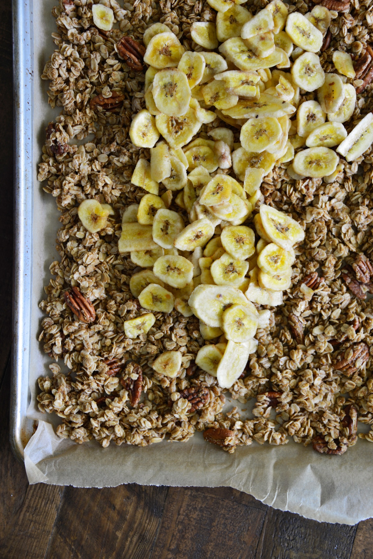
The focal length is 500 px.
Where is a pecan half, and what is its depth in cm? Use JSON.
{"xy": [133, 383], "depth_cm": 37.6}
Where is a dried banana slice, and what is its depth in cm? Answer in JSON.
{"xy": [260, 108], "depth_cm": 36.1}
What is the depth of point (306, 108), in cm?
37.4
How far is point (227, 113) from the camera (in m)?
0.368
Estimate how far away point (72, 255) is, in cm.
37.7
